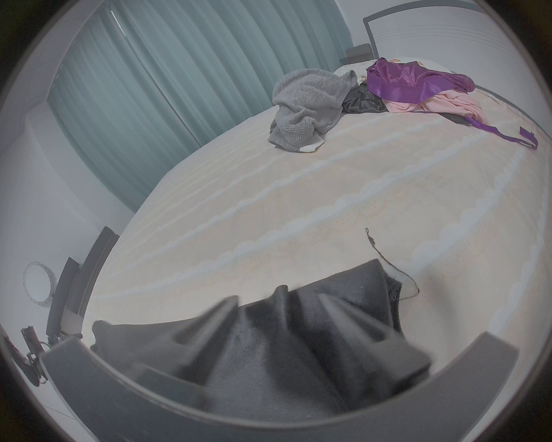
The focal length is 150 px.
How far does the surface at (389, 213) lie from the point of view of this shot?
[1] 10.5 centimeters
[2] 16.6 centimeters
[1] 10.5 centimeters
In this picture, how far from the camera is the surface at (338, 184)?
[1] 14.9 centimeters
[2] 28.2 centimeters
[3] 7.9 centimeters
[1] 14.9 centimeters
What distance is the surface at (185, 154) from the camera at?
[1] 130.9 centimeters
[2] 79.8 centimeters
[1] 130.9 centimeters
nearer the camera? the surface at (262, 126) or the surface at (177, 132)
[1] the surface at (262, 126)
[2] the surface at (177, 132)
[1] the surface at (262, 126)
